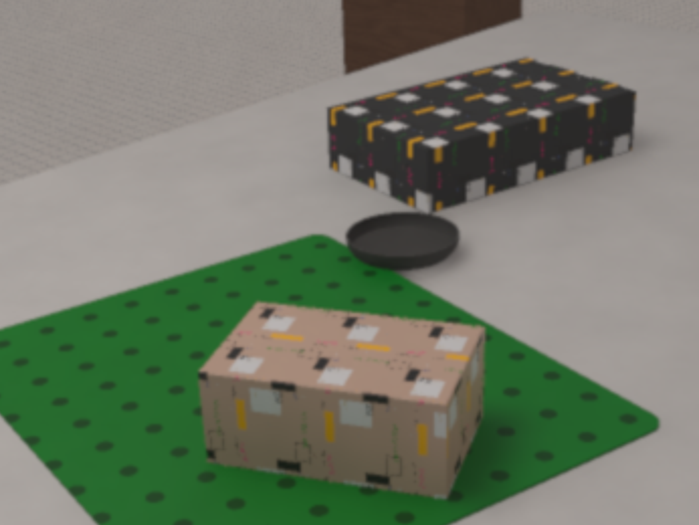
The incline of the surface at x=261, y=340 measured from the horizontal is 0°.
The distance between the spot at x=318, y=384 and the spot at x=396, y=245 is 314mm.
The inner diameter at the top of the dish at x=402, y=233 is 82mm.
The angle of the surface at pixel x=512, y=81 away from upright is 90°.
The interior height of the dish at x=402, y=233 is 10mm.
